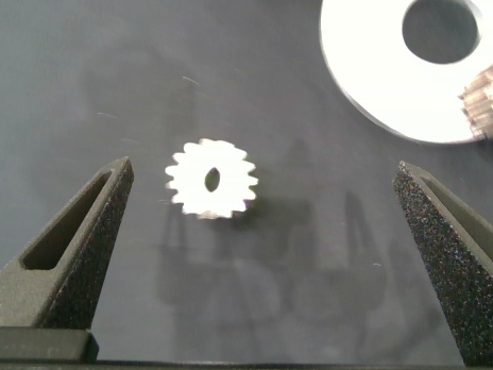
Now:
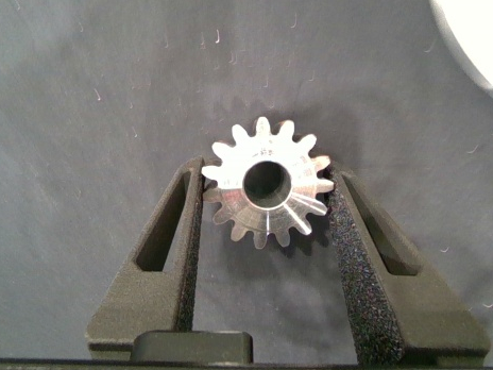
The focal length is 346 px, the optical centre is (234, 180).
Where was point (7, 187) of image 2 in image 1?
[24, 178]
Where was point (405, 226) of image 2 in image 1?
[316, 209]
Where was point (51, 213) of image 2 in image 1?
[55, 197]
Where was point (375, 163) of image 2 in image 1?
[293, 163]
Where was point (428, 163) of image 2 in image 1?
[330, 164]
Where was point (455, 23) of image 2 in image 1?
[339, 72]
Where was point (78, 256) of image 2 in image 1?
hidden
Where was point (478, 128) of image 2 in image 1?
[362, 140]
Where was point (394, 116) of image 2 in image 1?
[305, 131]
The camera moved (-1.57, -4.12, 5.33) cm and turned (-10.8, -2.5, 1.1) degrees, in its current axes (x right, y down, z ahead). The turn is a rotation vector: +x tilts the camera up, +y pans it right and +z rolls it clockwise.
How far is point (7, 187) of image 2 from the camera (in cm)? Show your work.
Same point in image 1: (24, 178)
Lens distortion: small
Without the rotation = (24, 178) rotated by (10.8, 2.5, -1.1) degrees = (40, 117)
Disparity in y = 117 - 187 = -70 px
Pixels from centre = 117 - 180 = -63 px
Depth = (focal length × move down - pixels from centre × move ahead) / disparity = (346 × (-4.12) - (-63) × 5.33) / (-70) = (-1425.52 - (-335.79)) / (-70) = -1089.73 / (-70) = 15.6 cm
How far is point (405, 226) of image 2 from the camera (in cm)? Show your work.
Same point in image 1: (316, 209)
Lens distortion: small
Without the rotation = (316, 209) rotated by (10.8, 2.5, -1.1) degrees = (332, 142)
Disparity in y = 142 - 226 = -84 px
Pixels from centre = 142 - 180 = -38 px
Depth = (focal length × move down - pixels from centre × move ahead) / disparity = (346 × (-4.12) - (-38) × 5.33) / (-84) = (-1425.52 - (-202.54)) / (-84) = -1222.98 / (-84) = 14.6 cm
